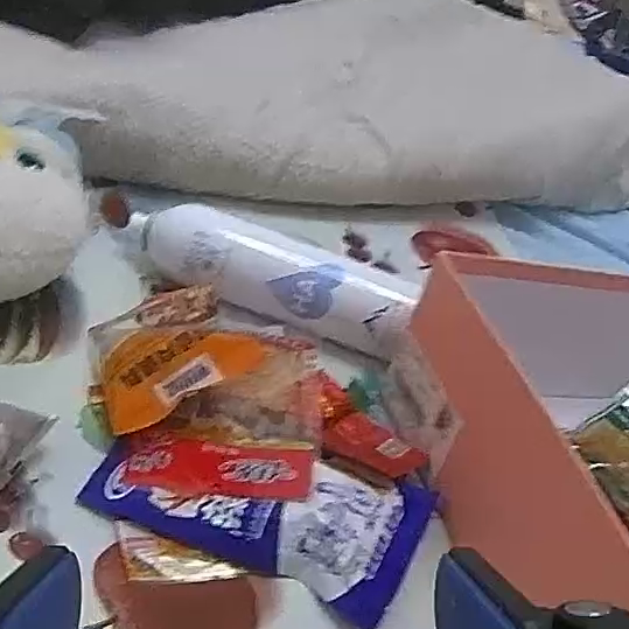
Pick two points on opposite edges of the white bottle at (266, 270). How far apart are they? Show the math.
Actual span ≈ 5.8 cm
Endpoints: (252, 311), (281, 233)
Span in the image = √((281 - 252)² + (311 - 233)²) = 83 px
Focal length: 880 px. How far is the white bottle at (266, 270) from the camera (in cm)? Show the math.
Distance = focal length × actual span / span in the image = 880 × 5.8 / 83 = 61.5 cm
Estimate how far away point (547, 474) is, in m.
0.424
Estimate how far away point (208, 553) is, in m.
0.454
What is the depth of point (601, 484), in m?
0.560
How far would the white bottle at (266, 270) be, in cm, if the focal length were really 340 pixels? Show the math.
Distance = focal length × actual span / span in the image = 340 × 5.8 / 83 = 23.8 cm
